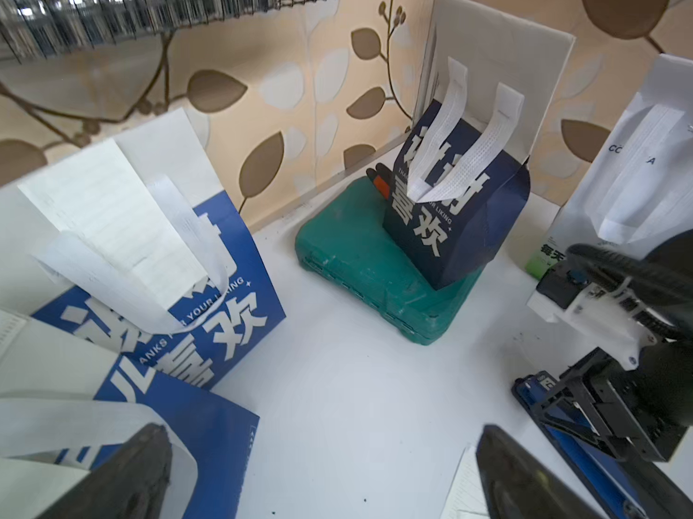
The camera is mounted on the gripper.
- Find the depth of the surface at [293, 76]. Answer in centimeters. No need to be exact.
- The depth is 48cm.
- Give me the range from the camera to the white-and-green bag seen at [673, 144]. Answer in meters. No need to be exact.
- Depth: 0.35m.
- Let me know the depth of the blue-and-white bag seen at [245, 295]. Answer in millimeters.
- Maybe 348mm.
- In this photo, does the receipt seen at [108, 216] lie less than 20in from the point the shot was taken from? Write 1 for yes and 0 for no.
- 1
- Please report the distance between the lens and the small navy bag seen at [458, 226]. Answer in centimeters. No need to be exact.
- The camera is 33cm from the small navy bag seen at [458, 226].
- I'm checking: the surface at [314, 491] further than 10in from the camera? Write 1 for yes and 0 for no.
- 1
